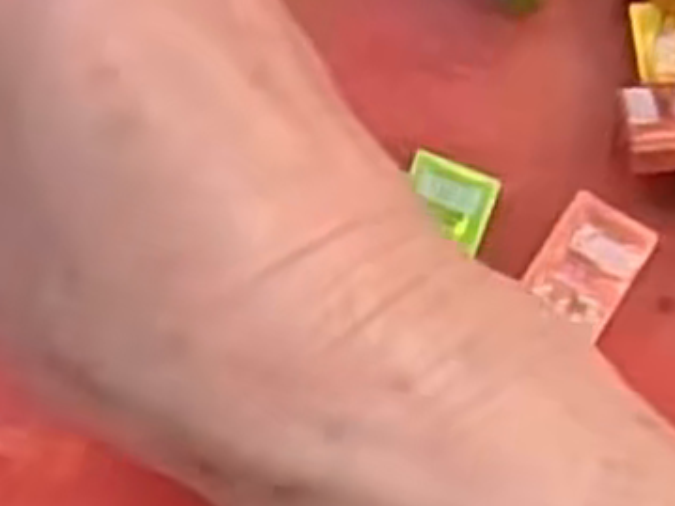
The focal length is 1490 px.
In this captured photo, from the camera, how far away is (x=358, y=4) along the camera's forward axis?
0.941 ft

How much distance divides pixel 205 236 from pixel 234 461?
0.096 ft

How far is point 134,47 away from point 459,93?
9.6 cm

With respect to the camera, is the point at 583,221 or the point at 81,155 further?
the point at 583,221

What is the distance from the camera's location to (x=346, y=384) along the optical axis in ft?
0.628

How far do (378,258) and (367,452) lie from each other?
0.086ft

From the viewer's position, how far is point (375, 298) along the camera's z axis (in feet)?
0.640

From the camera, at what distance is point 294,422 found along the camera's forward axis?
191 millimetres

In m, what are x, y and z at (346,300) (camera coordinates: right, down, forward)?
(0.001, 0.006, 0.194)

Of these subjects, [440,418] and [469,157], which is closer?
[440,418]

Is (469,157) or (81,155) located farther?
(469,157)

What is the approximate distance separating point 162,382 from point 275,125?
0.039 m

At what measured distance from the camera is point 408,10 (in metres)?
0.287

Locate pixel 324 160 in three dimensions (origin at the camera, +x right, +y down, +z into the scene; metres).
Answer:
(-0.002, -0.013, 0.206)

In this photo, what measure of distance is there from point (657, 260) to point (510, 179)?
0.099 feet

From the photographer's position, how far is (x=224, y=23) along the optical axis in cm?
20.8

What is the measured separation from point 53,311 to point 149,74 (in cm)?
3.4

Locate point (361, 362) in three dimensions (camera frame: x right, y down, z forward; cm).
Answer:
(0.3, 1.4, 19.2)

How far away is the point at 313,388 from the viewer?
0.191 meters

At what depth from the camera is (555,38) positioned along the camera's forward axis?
0.283m

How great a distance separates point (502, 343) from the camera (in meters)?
0.202
